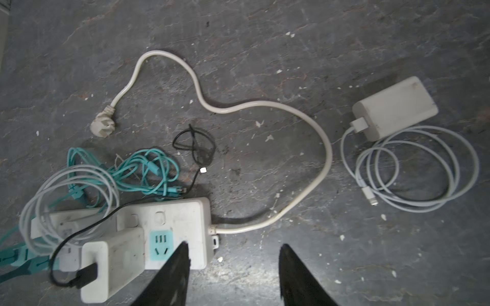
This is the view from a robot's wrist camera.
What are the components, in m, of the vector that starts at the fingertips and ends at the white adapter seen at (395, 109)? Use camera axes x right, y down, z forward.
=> (0.175, -0.094, 0.090)
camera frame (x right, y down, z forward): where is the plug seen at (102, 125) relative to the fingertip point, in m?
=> (-0.209, -0.091, 0.181)
